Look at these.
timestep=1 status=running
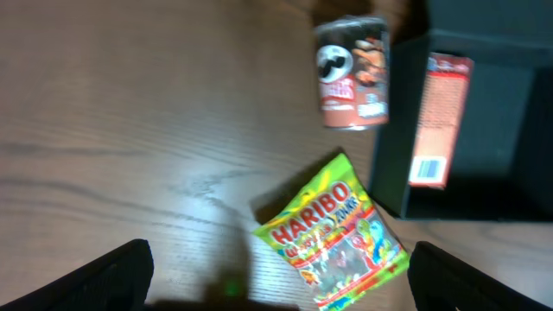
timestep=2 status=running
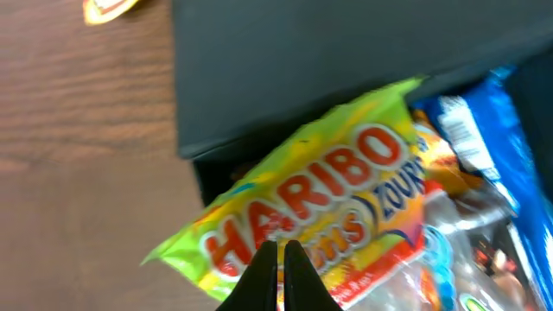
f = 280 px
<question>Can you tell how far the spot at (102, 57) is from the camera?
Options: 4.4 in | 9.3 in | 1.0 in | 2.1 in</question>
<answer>9.3 in</answer>
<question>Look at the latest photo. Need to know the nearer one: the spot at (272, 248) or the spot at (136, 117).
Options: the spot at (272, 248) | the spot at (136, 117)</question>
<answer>the spot at (272, 248)</answer>
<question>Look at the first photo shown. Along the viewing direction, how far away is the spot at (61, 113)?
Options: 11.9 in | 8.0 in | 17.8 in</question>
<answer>11.9 in</answer>
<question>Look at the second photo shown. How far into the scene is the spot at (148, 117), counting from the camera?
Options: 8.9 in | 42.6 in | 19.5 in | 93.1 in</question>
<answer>8.9 in</answer>
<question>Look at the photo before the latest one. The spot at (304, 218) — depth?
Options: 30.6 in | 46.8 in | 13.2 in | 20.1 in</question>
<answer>13.2 in</answer>
